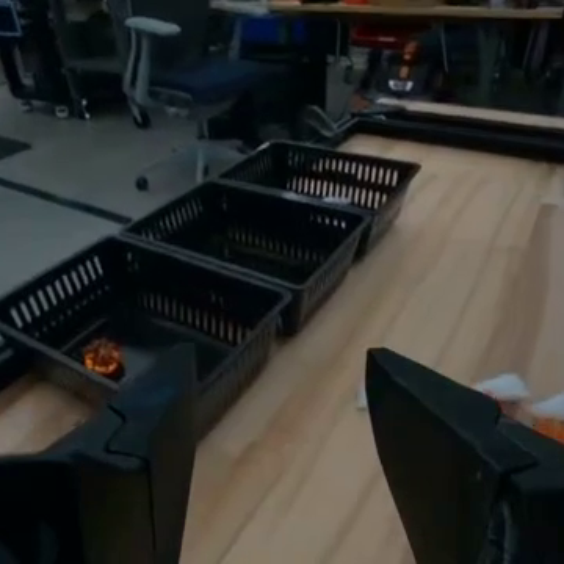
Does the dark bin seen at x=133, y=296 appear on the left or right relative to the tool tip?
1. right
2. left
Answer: 2
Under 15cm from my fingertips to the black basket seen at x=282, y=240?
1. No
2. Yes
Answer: 1
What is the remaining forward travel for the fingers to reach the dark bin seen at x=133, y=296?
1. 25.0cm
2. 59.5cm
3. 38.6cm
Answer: 1
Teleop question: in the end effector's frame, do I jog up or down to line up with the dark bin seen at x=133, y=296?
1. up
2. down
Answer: 2
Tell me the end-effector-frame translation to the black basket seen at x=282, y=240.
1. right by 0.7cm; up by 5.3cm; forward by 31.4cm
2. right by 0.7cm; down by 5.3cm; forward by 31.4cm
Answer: 2
